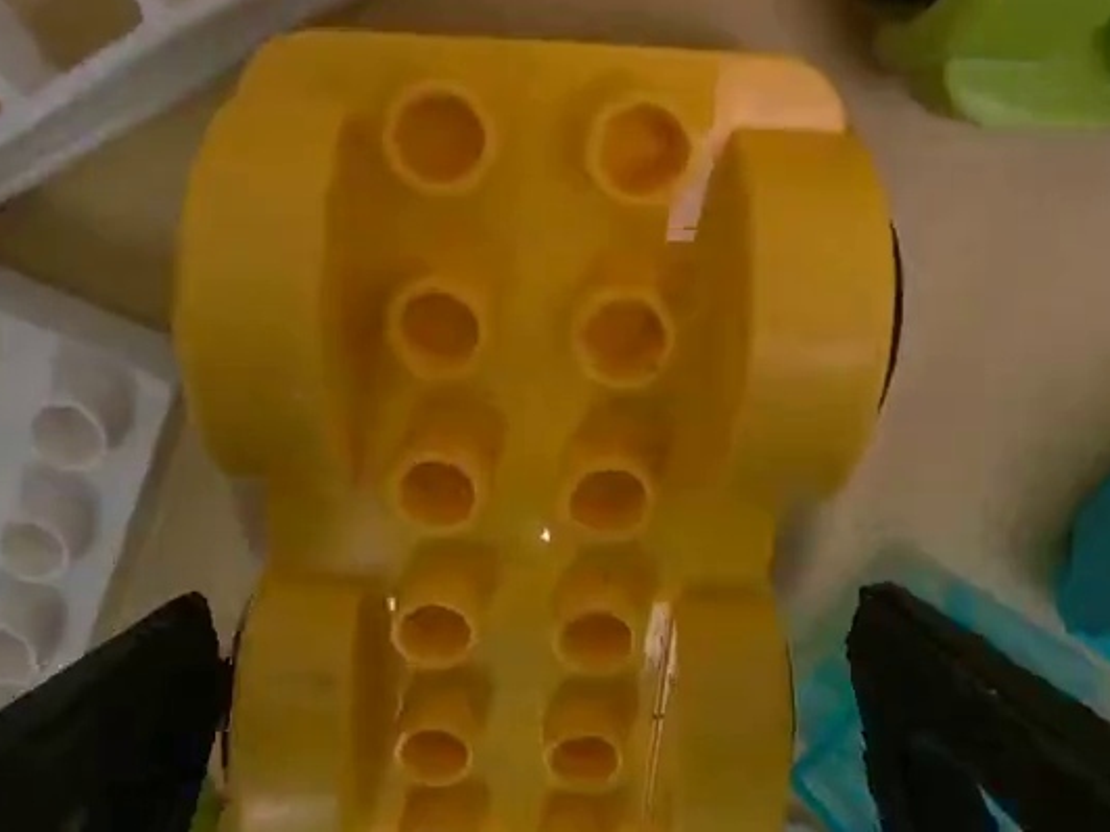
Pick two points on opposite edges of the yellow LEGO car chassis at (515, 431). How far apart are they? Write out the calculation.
Real span ≈ 5.7 cm
Edges: (201, 431), (870, 431)
Apparent span = 870 - 201 = 669 px
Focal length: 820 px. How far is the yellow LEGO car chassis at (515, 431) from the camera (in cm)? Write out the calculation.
Distance from the camera = focal length * real span / apparent span = 820 * 5.7 / 669 = 7.0 cm
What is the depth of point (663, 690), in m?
0.082
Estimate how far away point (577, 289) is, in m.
0.073
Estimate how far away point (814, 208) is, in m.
0.067
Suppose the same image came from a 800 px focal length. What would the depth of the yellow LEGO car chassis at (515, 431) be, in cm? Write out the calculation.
Distance from the camera = focal length * real span / apparent span = 800 * 5.7 / 669 = 6.8 cm
